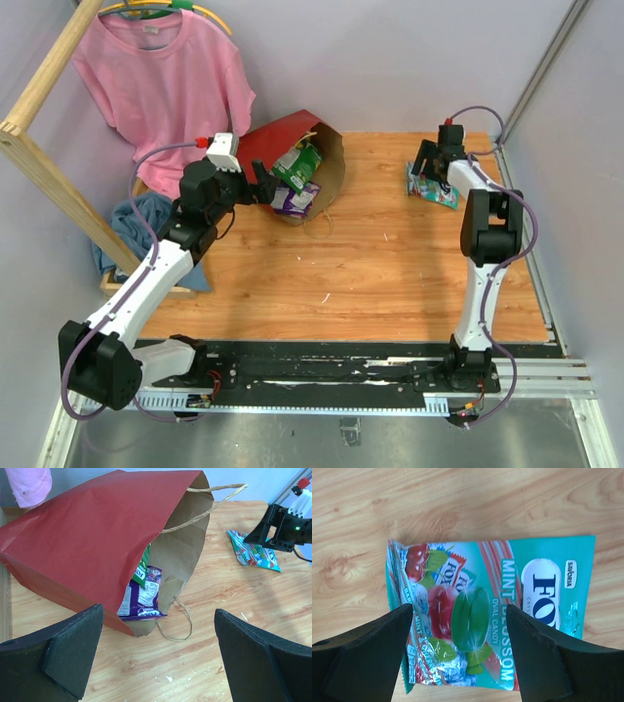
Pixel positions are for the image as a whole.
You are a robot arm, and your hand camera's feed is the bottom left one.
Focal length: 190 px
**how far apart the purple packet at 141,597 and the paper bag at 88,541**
6.6 in

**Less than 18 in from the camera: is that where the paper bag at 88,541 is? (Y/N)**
Y

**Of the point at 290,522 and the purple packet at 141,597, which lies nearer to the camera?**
The purple packet at 141,597

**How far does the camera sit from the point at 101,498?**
11.0 in

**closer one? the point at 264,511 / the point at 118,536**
The point at 118,536

